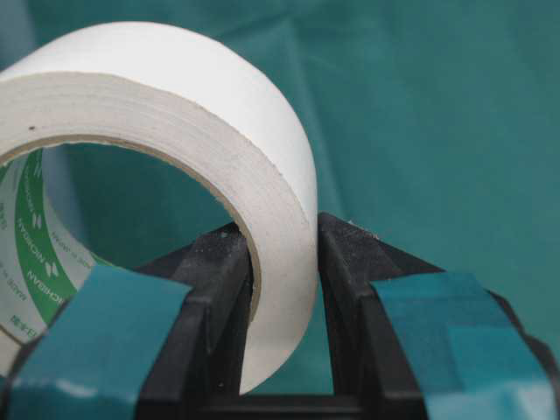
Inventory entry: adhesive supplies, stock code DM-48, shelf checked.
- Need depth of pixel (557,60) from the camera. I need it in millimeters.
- 342 millimetres
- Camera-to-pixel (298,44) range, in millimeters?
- 396 millimetres
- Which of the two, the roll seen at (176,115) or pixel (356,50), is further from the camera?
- Pixel (356,50)
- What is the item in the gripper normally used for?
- Sticking or sealing things
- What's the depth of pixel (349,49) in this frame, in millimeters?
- 386 millimetres
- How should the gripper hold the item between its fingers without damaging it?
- Grip it firmly but gently across the rim so that it isn't crushed.
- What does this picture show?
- A gripper with black and teal fingers holds a roll of white tape by its rim in front of a dark green surface.
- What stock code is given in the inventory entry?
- DM-48
